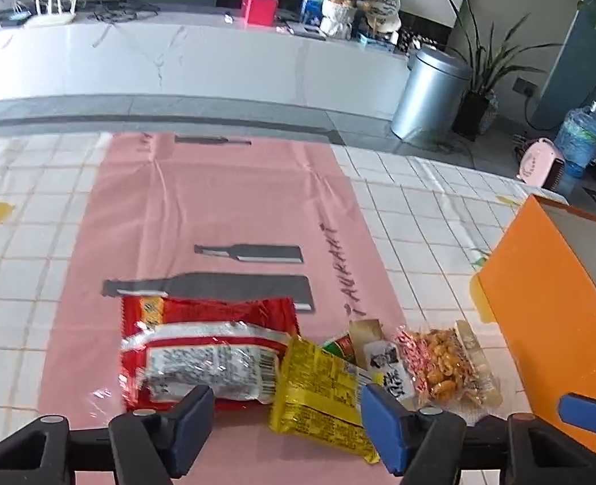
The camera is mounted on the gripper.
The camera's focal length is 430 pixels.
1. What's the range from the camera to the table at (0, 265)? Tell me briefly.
I'd say 12.2 inches.
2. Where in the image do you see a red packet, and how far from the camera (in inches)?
(205, 350), 9.8 inches
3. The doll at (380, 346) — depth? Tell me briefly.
I don't see the doll anywhere in the frame.
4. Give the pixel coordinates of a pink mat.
(223, 213)
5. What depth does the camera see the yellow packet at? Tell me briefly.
It's roughly 10.0 inches from the lens.
